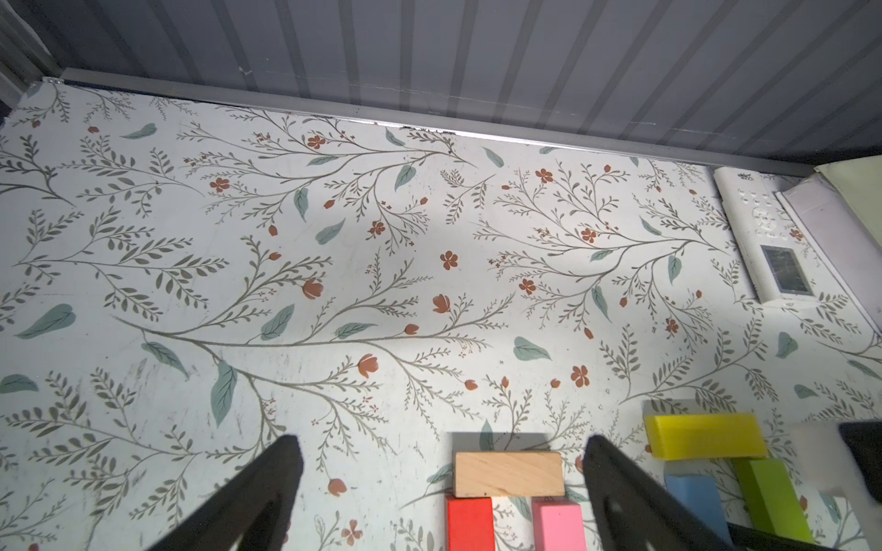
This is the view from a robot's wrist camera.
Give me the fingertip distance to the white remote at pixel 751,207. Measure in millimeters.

431 millimeters

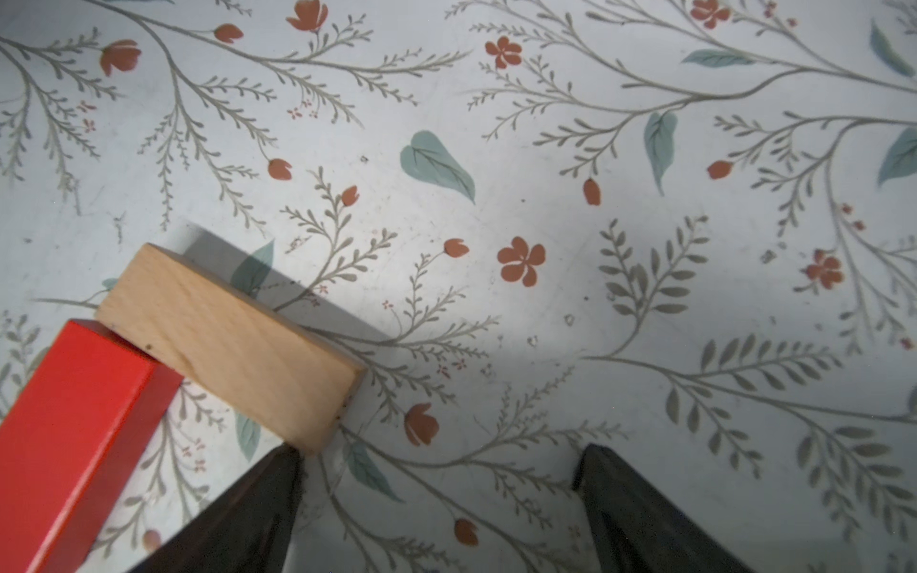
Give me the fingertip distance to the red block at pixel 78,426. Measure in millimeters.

99 millimeters

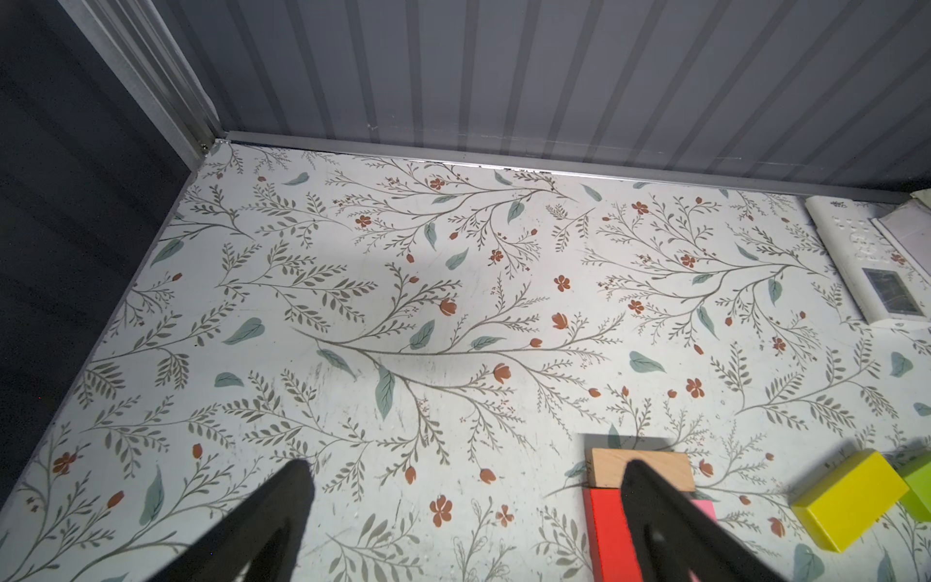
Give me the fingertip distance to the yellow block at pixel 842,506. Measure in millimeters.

328 millimeters

